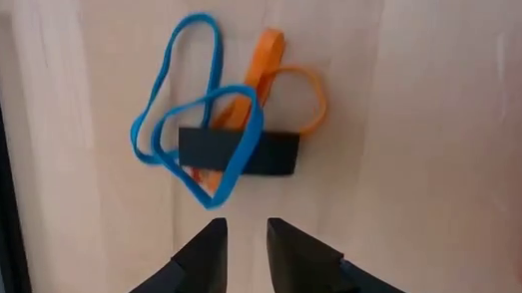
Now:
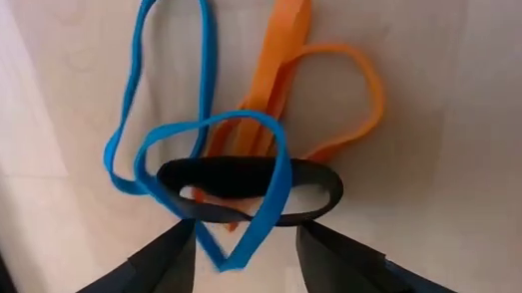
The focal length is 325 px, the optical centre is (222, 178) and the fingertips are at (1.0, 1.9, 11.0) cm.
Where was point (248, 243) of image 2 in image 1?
[225, 187]
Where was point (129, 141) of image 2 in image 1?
[150, 121]
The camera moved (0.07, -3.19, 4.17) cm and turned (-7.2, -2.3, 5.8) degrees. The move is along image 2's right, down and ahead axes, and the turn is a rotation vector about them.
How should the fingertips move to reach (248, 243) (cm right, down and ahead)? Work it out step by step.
Same point in image 1: (225, 187)
Lens distortion: small
With the camera's turn undone = (225, 187) rotated by (7.2, 2.3, -5.8) degrees = (237, 145)
Disparity in y = 145 − 243 = -98 px
Pixels from centre = 145 − 178 = -33 px
Depth = (focal length × move down − pixels from centre × move ahead) ÷ disparity = (325 × (-3.19) − (-33) × 4.17) ÷ (-98) = (-1036.75 − (-137.61)) ÷ (-98) = -899.14 ÷ (-98) = 9.2 cm
Right of the camera = (x − centre x) × depth ÷ focal length = (248 − 222) × 9.2 ÷ 325 = 0.7 cm
Down from the camera = (y − centre y) × depth ÷ focal length = (243 − 178) × 9.2 ÷ 325 = 1.8 cm
Offset = (right, down, depth) − fingertips = (0.7, 1.8, 9.2) − (1.0, 1.9, 11.0) = (-0.3, -0.1, -1.8) cm
Between the fingers? yes
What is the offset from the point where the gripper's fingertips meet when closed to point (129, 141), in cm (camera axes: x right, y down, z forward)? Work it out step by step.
Same point in image 1: (150, 121)
Lens distortion: small
With the camera's turn undone = (150, 121) rotated by (7.2, 2.3, -5.8) degrees = (154, 86)
Disparity in y = 86 − 141 = -55 px
Pixels from centre = 86 − 178 = -92 px
Depth = (focal length × move down − pixels from centre × move ahead) ÷ disparity = (325 × (-3.19) − (-92) × 4.17) ÷ (-55) = (-1036.75 − (-383.64)) ÷ (-55) = -653.11 ÷ (-55) = 11.9 cm
Right of the camera = (x − centre x) × depth ÷ focal length = (129 − 222) × 11.9 ÷ 325 = -3.4 cm
Down from the camera = (y − centre y) × depth ÷ focal length = (141 − 178) × 11.9 ÷ 325 = -1.4 cm
Offset = (right, down, depth) − fingertips = (-3.4, -1.4, 11.9) − (1.0, 1.9, 11.0) = (-4.4, -3.3, 0.9) cm
Between the fingers? no
